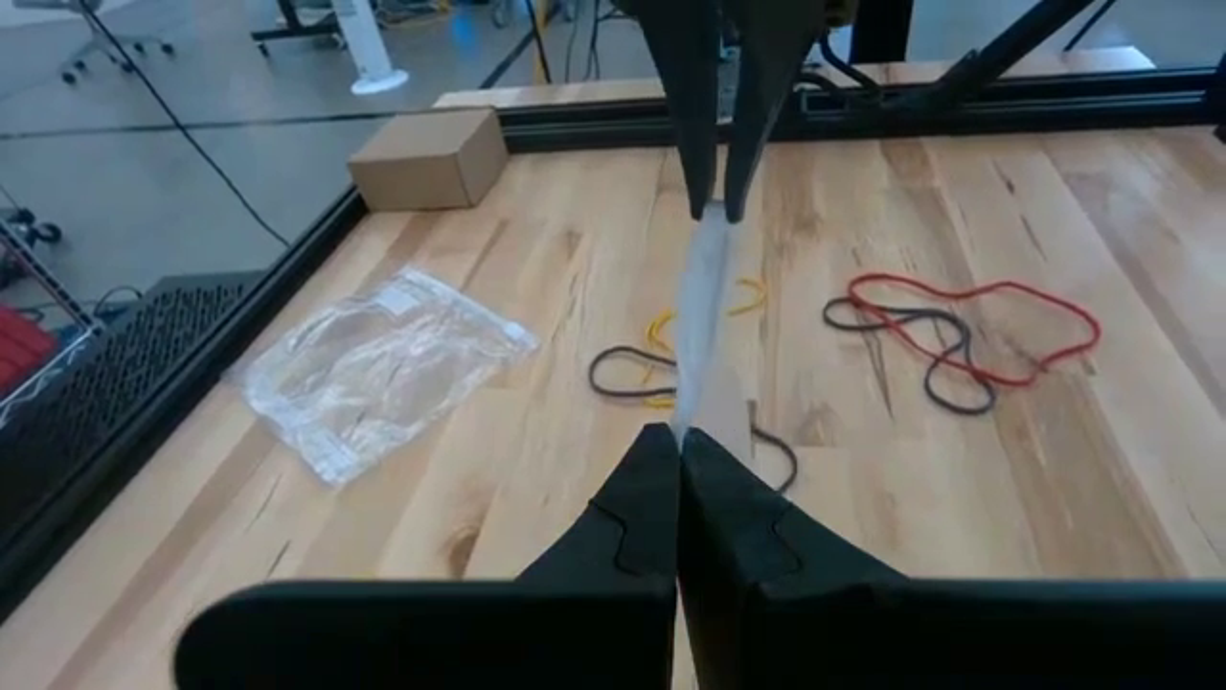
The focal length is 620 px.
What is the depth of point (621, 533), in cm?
6.7
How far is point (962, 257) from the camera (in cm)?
41.5
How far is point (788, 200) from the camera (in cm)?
49.6
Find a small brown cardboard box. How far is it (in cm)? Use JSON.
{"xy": [428, 163], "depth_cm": 53.5}
